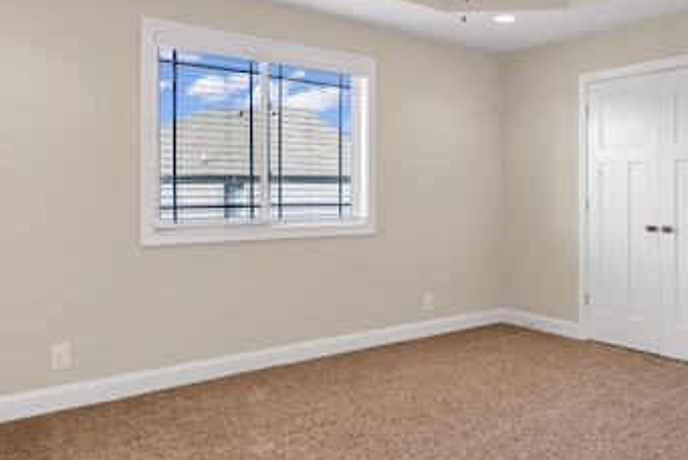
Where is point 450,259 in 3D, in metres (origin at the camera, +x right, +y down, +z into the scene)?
(0.93, 0.24, 5.31)

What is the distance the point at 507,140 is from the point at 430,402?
9.18 feet

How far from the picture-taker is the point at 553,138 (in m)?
5.09

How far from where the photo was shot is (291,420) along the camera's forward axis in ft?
11.3

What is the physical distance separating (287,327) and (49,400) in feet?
4.75

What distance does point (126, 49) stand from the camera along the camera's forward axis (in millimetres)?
3818

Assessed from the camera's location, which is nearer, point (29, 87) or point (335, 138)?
point (29, 87)

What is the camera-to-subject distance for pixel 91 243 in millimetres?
3787

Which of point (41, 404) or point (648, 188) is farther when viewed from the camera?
point (648, 188)

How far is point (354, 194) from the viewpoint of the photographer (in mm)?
4886

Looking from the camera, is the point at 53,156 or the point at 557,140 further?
the point at 557,140

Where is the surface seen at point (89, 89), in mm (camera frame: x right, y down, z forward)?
(-1395, -796, 3725)

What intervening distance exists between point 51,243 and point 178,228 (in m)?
0.68

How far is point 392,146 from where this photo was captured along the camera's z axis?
4.90 meters

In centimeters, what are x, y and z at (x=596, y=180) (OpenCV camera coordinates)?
(201, -39, 477)

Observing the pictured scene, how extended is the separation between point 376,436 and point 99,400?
65.0 inches

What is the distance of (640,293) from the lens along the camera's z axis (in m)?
4.49

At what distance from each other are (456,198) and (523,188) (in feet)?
2.08

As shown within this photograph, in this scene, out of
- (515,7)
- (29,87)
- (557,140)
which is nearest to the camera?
(29,87)

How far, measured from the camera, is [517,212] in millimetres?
5479

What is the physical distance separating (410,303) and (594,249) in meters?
1.54

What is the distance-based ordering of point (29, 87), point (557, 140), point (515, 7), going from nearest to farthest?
point (29, 87)
point (515, 7)
point (557, 140)

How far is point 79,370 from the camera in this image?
12.4ft
